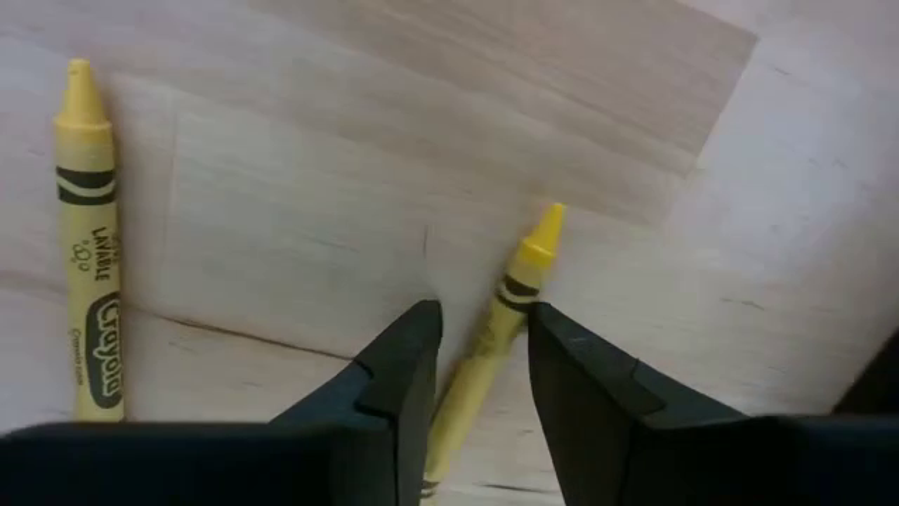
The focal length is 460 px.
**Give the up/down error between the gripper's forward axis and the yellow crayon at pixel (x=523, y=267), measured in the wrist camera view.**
18 mm up.

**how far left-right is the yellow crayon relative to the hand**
6 mm right.

